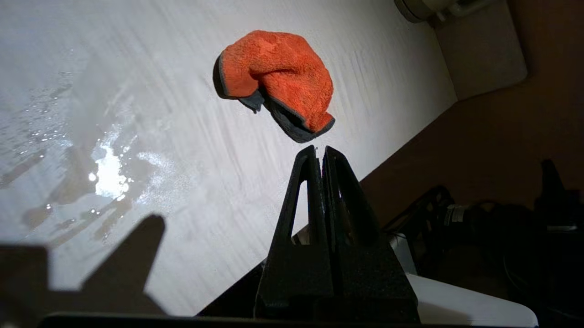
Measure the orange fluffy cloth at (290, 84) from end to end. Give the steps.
Actual size ≈ 14.5 cm
Edges: (227, 46), (327, 106)
Size in the image = sqrt((327 - 227)^2 + (106 - 46)^2) = 117 px
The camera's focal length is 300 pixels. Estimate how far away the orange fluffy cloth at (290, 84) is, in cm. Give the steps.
Distance = focal length * actual size / size in the image = 300 * 14.5 / 117 = 37.2 cm
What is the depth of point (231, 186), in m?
0.350
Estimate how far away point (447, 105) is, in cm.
73.7
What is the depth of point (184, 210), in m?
0.313
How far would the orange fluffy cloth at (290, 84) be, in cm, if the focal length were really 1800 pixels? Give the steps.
Distance = focal length * actual size / size in the image = 1800 * 14.5 / 117 = 223.1 cm
